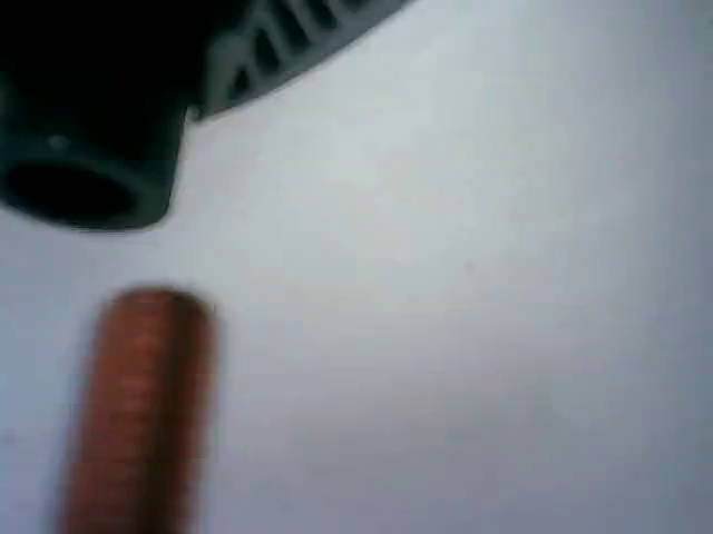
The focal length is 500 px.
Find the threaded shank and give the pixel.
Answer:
(139, 413)

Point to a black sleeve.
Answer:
(84,150)

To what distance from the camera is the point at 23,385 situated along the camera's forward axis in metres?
0.230
